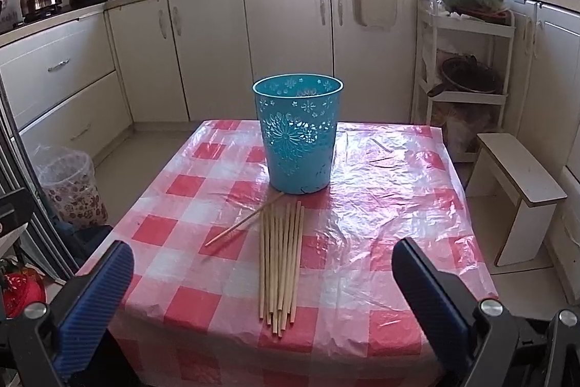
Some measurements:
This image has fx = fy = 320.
Query: To hold on to the shelf rack at (432, 20) for as long as possible while panning, which way should the camera go, left or right?
Result: Right
Query: The shelf rack at (432, 20) would vanish from the frame earliest under a pan in which direction, right or left?
Result: Left
